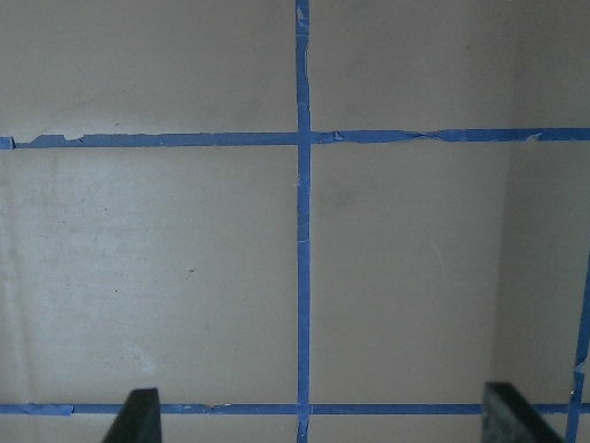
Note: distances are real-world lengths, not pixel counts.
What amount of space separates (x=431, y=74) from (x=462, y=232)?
12.8 cm

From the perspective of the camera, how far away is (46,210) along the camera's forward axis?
0.430 m

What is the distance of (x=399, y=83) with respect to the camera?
0.406 m

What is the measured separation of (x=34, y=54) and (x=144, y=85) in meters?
0.087

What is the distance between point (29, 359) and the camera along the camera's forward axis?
1.520ft

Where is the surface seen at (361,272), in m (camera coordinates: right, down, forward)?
(0.055, 0.042, 0.444)

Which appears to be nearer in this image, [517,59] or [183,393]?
[517,59]

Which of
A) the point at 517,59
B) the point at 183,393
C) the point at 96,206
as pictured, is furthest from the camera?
the point at 183,393

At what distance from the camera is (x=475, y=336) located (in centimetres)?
45.9

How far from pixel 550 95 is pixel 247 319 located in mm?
300

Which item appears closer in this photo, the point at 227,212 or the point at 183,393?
the point at 227,212

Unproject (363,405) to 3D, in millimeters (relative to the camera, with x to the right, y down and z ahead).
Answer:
(60, 163, 475)

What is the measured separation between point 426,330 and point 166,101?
0.286 meters

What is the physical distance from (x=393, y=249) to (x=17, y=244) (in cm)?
31.2

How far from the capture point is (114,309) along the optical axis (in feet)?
1.484

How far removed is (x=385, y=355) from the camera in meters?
0.463

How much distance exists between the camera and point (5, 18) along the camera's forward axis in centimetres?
39.2

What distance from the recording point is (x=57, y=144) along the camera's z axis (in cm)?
41.6

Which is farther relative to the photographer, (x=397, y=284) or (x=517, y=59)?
(x=397, y=284)

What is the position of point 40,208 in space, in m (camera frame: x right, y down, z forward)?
(-0.209, -0.011, 0.429)

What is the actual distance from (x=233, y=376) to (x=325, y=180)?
0.190 metres

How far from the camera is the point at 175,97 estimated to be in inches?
16.05

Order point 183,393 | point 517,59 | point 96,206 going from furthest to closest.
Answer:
point 183,393 → point 96,206 → point 517,59
